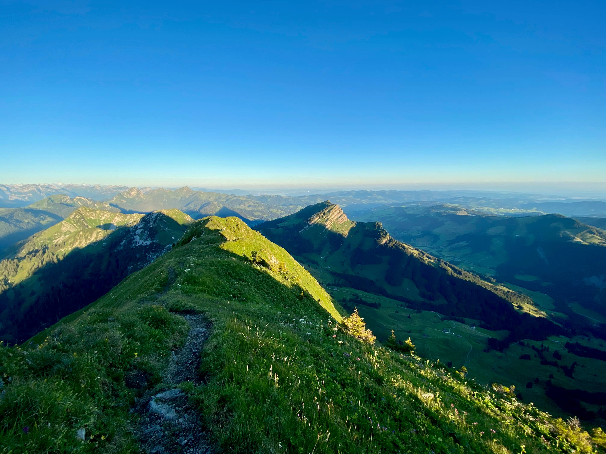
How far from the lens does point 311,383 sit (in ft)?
24.7

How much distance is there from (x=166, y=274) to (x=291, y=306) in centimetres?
1725

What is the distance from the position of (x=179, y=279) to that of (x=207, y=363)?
21.1 m

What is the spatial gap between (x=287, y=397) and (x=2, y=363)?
23.4 feet

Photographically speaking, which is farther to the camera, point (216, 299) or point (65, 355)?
point (216, 299)

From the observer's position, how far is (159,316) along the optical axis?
12.3 metres

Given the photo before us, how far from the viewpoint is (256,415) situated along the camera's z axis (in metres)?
5.66

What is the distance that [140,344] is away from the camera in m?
9.21

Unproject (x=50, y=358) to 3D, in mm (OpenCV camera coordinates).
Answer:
(-6785, 3536, 6215)

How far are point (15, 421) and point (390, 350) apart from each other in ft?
54.9

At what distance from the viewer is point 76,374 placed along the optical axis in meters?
6.12

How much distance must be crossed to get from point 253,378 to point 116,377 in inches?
173

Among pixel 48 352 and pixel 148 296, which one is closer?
pixel 48 352

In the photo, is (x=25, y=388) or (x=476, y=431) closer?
(x=25, y=388)

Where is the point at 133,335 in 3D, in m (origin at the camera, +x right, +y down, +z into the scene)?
(-7.19, 4.60, 9.78)

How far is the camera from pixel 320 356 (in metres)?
10.2

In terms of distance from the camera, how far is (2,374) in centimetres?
539

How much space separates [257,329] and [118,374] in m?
5.44

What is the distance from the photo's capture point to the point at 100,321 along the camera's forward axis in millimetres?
10992

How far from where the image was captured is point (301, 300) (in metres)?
39.4

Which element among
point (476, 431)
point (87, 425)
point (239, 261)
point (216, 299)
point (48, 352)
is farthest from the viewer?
point (239, 261)

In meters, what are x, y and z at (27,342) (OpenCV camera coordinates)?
(-11.41, 4.78, 9.56)

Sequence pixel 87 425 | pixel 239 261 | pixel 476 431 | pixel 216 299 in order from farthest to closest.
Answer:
1. pixel 239 261
2. pixel 216 299
3. pixel 476 431
4. pixel 87 425
